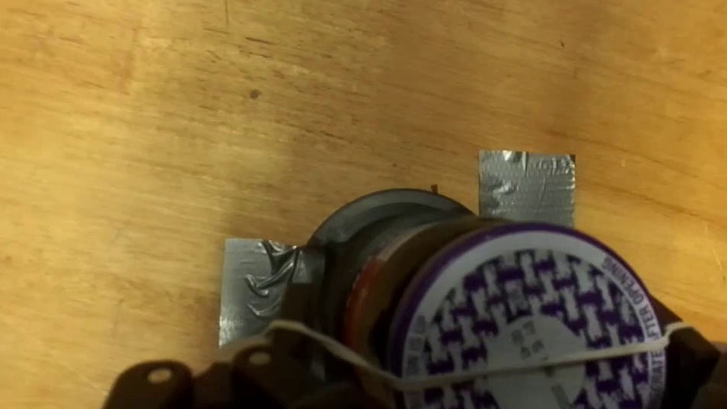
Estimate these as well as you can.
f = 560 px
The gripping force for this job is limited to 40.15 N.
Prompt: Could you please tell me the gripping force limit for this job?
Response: 40.15 N

Prompt: Hey, which is nearer the camera, point <282, 181> or the lid at <527, 329>?
Response: The lid at <527, 329>

Prompt: Let me know the depth of point <689, 200>.
Response: 277 mm

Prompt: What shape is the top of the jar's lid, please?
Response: The top of the lid is round.

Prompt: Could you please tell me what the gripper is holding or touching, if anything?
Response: A jar with a patterned lid

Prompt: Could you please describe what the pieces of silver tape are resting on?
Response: The pieces of silver tape are on the wooden surface.

